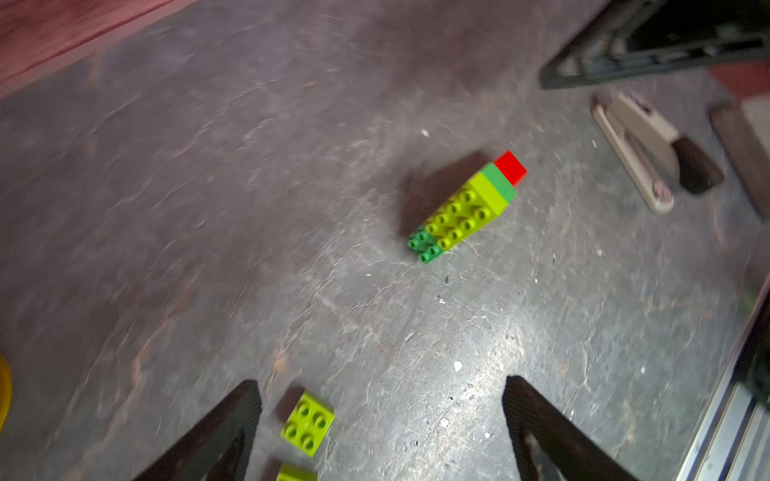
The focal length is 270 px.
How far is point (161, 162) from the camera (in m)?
0.265
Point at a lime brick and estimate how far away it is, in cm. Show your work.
Position in the image: (311, 418)
Opposite edges: (291, 414), (325, 434)
Span in pixels = √((325 − 291)² + (434 − 414)²) = 39 px
Real span ≈ 3.2 cm
Depth = focal length × real span ÷ span in pixels = 270 × 3.2 ÷ 39 = 22.2 cm
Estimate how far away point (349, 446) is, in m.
0.237
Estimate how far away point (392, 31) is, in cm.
34.6
